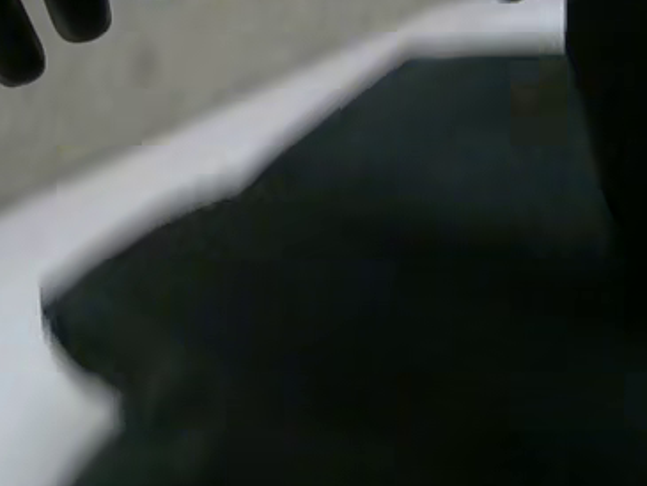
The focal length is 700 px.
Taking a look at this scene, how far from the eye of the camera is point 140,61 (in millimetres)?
650

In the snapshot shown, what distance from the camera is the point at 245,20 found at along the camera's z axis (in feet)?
2.340

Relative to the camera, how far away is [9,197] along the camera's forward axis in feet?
1.951

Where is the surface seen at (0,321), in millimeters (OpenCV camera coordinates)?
(-214, 52, 449)

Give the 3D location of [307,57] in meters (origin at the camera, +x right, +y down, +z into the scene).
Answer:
(-0.018, -0.206, 0.770)

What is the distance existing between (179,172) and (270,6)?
0.246 metres

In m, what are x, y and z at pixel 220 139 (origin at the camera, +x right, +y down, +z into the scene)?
(-0.095, -0.096, 0.638)

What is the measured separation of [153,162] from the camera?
62.4 cm

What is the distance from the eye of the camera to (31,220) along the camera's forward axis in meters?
0.568

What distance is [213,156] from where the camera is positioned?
603mm

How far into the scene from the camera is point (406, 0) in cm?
85.2

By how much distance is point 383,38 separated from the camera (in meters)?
0.817

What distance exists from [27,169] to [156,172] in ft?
0.384

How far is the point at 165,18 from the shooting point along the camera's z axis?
658 millimetres
